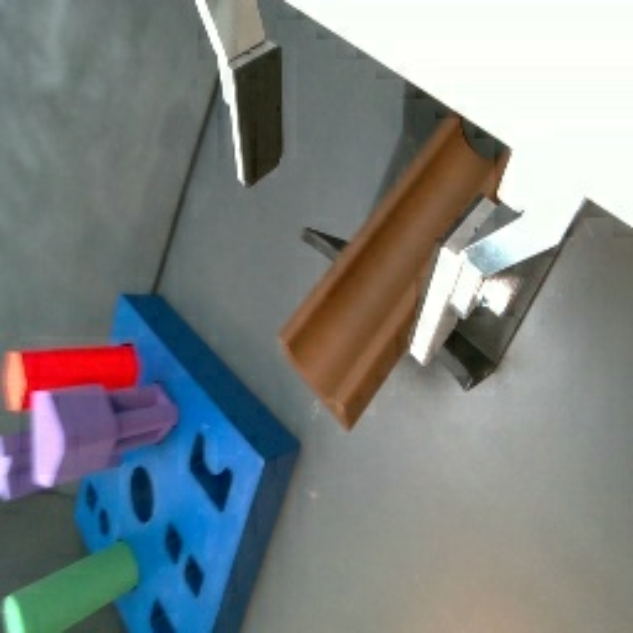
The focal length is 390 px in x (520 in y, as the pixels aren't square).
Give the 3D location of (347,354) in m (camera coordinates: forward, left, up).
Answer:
(0.205, -0.020, -0.014)

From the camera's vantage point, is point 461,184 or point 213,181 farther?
point 213,181

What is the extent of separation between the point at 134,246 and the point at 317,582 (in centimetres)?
32.3

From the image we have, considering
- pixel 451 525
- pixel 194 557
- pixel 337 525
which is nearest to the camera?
pixel 451 525

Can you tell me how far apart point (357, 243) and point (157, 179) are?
0.933 feet

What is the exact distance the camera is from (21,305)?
43.2 cm

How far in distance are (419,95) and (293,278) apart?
0.151 m

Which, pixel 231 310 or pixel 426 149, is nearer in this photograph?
pixel 426 149

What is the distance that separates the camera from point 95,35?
0.361 metres

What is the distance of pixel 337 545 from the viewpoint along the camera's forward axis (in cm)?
31.8

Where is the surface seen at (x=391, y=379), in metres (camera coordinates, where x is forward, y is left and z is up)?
(0.292, -0.062, -0.034)

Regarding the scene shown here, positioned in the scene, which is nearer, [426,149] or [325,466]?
[426,149]

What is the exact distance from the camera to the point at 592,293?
0.729 feet

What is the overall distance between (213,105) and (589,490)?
398 mm

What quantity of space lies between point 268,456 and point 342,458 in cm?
6.0

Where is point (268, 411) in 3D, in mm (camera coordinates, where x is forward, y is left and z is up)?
(357, 38, -64)

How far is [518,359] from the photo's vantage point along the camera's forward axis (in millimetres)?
244

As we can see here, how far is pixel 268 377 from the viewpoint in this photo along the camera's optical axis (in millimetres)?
360

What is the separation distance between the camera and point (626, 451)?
21.3 cm

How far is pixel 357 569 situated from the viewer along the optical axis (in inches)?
12.12

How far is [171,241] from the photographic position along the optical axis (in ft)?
1.444

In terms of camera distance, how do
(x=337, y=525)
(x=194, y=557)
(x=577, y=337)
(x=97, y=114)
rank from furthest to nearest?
(x=97, y=114) > (x=194, y=557) > (x=337, y=525) > (x=577, y=337)

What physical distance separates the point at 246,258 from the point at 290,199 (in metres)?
0.065
